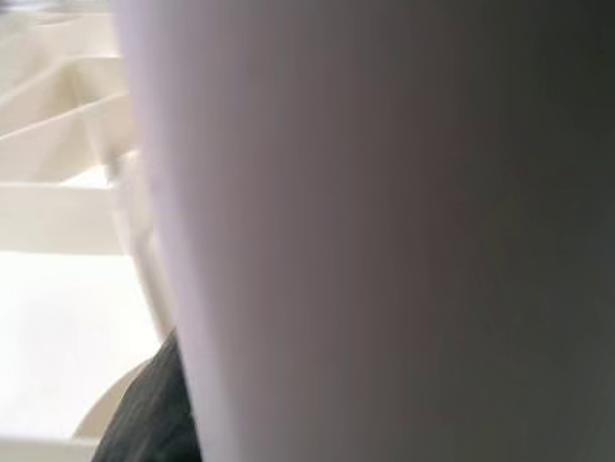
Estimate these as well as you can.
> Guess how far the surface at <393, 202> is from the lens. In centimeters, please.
~5.4 cm.
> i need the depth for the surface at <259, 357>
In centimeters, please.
~6.6 cm.
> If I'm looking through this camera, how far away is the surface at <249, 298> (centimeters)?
~6.4 cm.
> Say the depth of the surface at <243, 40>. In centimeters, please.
~5.2 cm.
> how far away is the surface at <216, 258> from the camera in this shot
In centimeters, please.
~6.5 cm.
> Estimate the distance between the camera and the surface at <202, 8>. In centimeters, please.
~5.1 cm.
